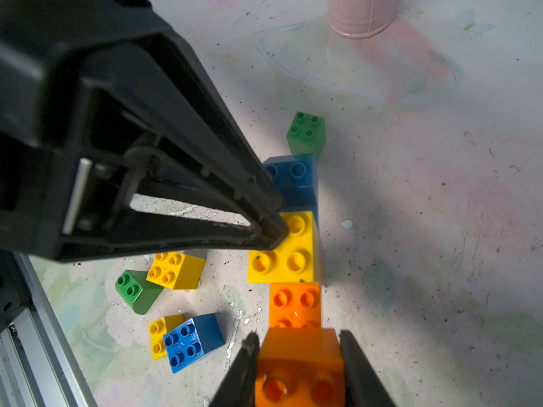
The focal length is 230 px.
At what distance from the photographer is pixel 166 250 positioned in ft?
0.304

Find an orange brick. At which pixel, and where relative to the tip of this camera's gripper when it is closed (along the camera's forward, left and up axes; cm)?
(300, 355), offset (-1.8, 0.0, 0.6)

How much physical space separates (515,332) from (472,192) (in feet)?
0.404

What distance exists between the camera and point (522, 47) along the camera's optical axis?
0.832 ft

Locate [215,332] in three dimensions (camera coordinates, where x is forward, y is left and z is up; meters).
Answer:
(0.230, 0.054, -0.119)

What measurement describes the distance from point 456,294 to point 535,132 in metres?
0.190

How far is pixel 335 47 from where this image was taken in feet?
1.051

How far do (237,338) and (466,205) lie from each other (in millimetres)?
266

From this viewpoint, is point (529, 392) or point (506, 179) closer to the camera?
point (529, 392)

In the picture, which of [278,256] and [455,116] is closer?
[278,256]

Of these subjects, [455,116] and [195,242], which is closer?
[195,242]

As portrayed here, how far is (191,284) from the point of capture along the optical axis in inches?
9.83

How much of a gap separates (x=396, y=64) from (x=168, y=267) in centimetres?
35.1

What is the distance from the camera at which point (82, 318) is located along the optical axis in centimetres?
28.6

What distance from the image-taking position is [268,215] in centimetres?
9.5

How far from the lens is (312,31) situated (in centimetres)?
34.0

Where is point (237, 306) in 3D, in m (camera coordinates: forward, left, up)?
(0.242, 0.035, -0.101)

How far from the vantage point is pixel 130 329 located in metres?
0.266
